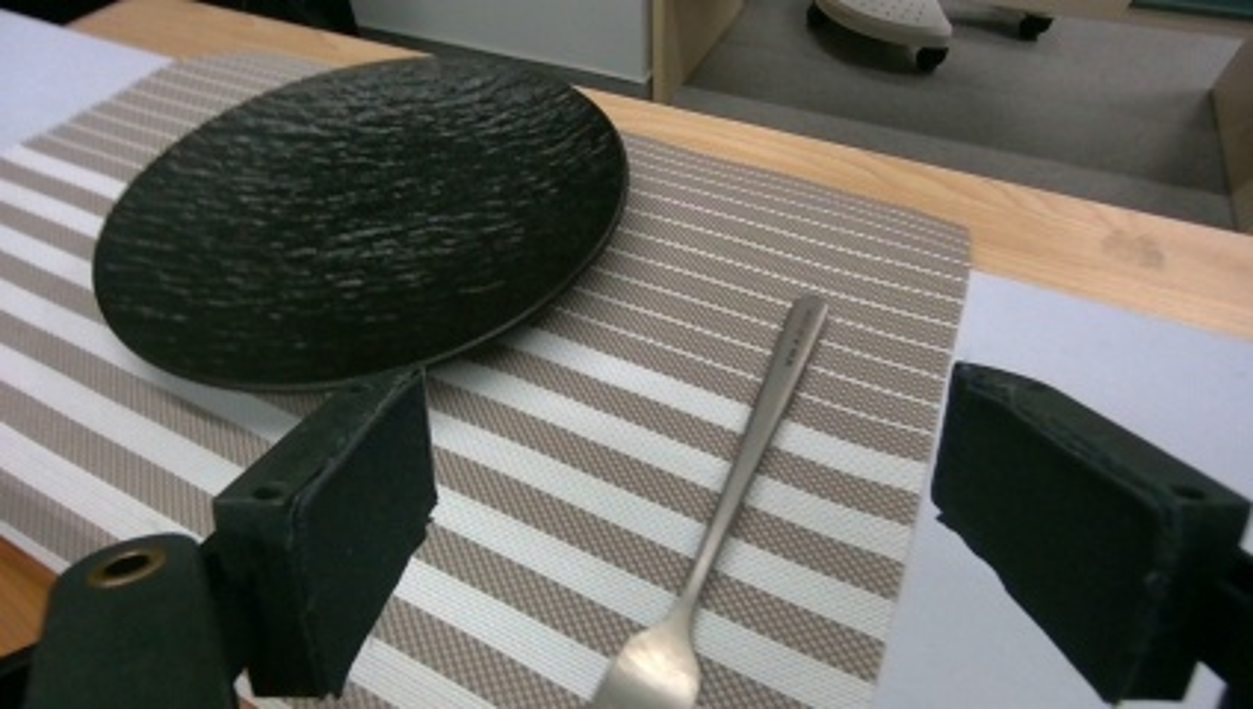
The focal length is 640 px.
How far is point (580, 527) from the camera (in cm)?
18.8
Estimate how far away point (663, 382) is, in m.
0.221
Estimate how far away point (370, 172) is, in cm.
28.8
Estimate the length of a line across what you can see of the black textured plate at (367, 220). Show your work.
Real size ~ 20.0 cm
Opposite edges: (95, 277), (624, 165)
Size in pixels = sqrt((624 - 95)**2 + (277 - 165)**2) = 541 px
